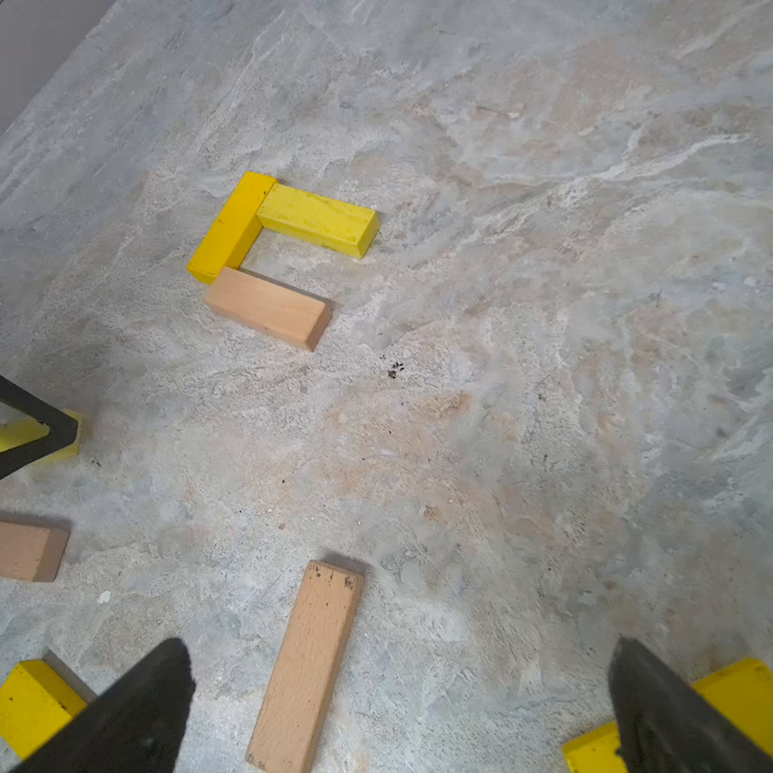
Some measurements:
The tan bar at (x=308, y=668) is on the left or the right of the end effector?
Left.
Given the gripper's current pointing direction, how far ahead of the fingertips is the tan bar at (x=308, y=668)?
7.6 centimeters.
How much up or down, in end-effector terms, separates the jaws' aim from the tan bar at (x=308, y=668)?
Down: 11.4 centimeters.
